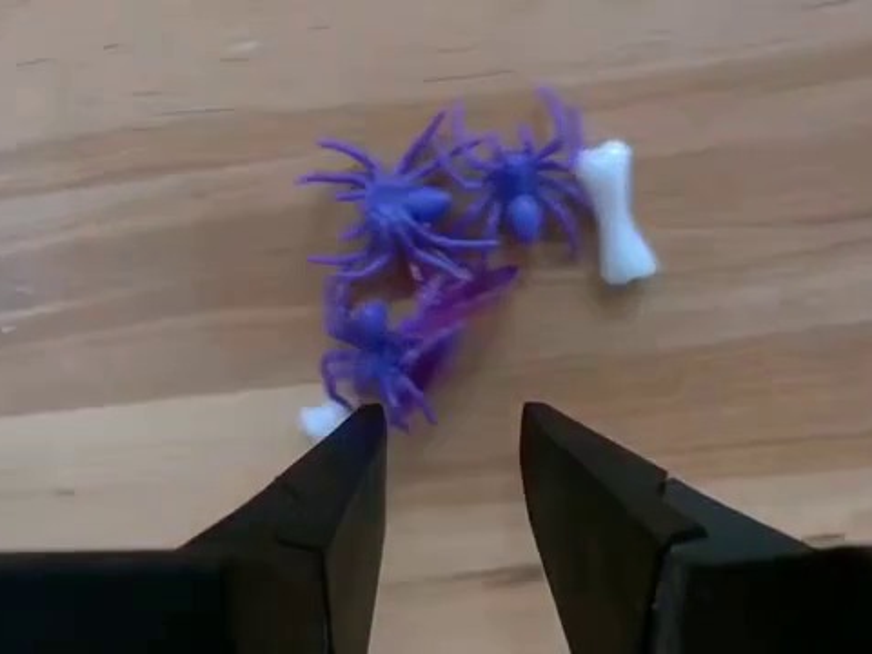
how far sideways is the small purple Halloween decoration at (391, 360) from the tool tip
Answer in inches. left: 0.5
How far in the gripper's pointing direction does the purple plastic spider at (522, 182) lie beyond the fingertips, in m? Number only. 0.010
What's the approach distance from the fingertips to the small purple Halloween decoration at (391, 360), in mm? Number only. 8
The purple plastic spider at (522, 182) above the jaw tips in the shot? yes
